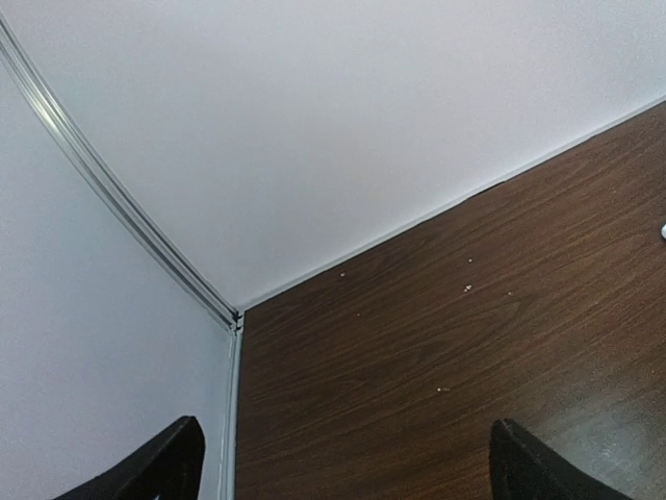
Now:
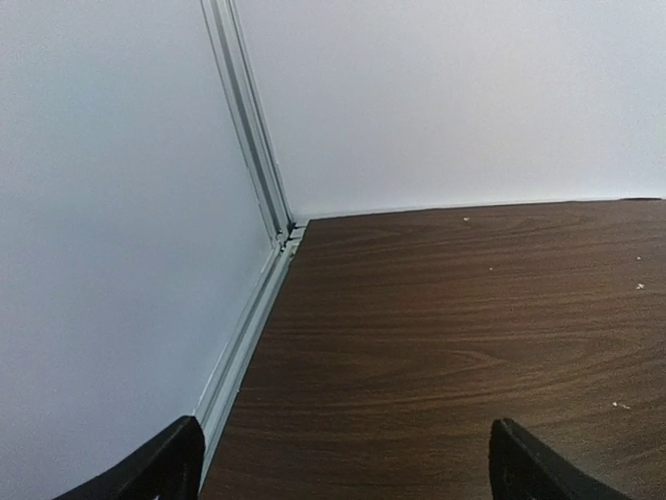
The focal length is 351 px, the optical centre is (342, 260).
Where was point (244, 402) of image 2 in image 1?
[240, 450]
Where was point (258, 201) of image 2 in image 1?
[206, 313]
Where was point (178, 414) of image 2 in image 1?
[210, 469]
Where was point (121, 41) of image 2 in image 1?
[78, 282]
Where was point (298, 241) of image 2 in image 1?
[242, 330]
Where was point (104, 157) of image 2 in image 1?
[108, 356]
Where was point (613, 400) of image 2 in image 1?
[437, 387]
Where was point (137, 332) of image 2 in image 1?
hidden
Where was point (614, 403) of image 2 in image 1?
[438, 389]
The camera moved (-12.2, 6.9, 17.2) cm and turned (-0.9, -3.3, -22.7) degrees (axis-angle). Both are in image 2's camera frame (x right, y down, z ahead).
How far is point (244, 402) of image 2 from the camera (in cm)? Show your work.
In image 1: (240, 450)
Lens distortion: too large to triangulate
Depth ≈ 24.5 cm
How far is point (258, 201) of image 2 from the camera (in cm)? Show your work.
In image 1: (206, 313)
Lens distortion: too large to triangulate
Depth ≈ 44.9 cm
